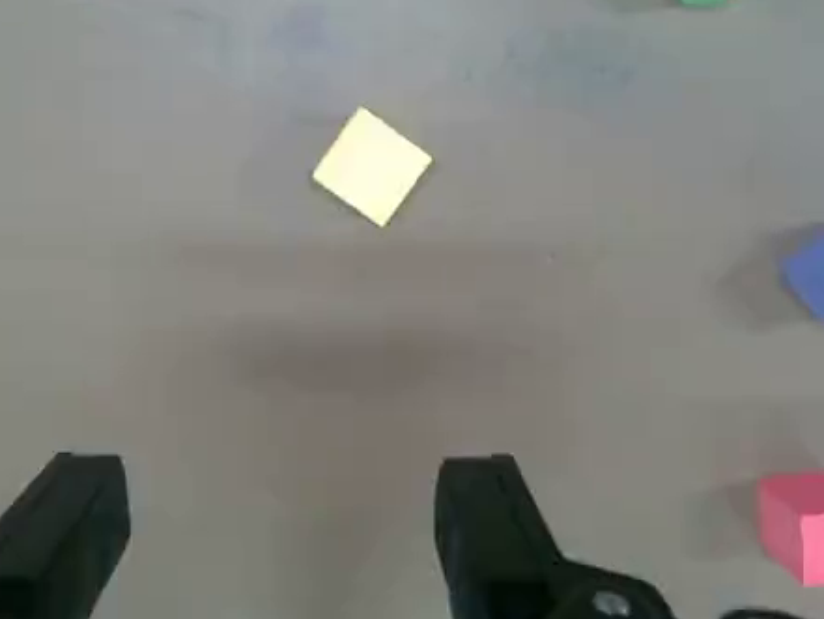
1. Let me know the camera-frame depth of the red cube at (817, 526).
About 55.6 centimeters.
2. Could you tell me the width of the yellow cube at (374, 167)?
About 6.5 centimeters.
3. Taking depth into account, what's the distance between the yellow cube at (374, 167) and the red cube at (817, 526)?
About 44.5 centimeters.
